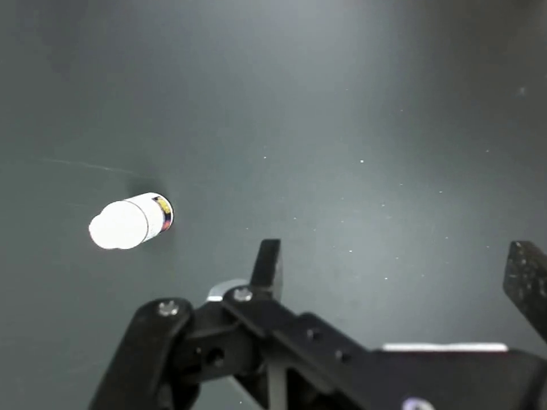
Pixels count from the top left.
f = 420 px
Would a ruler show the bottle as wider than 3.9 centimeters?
Yep.
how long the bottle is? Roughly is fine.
About 11 centimeters.
